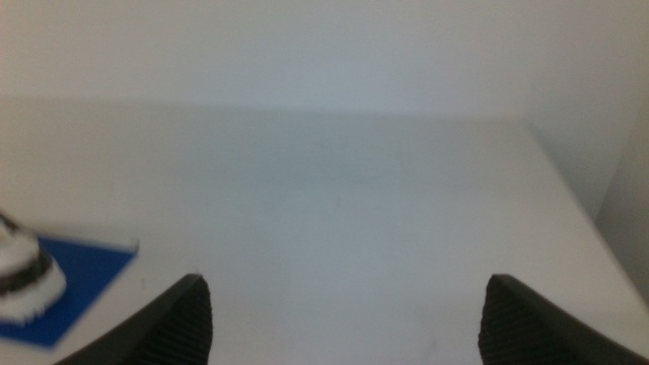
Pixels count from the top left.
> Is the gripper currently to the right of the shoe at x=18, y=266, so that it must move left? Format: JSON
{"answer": true}
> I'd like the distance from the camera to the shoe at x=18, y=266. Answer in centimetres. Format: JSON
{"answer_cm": 30.8}
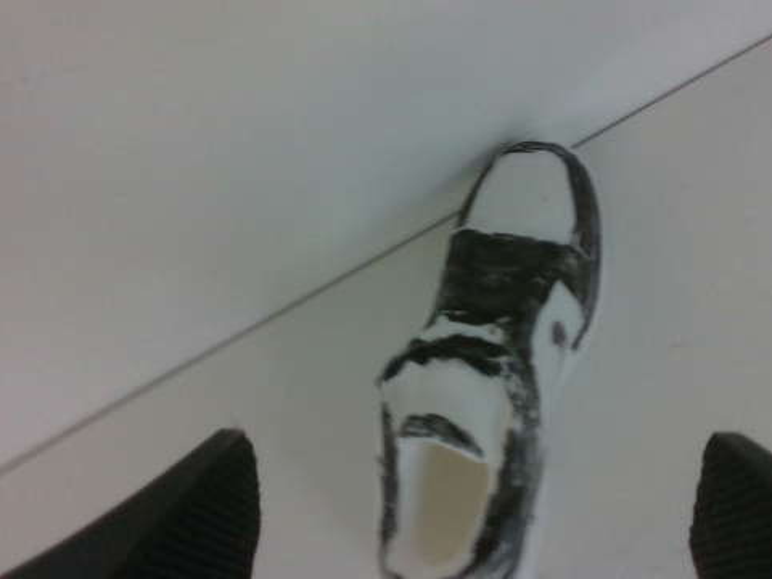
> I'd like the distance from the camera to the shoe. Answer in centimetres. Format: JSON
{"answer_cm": 20.6}
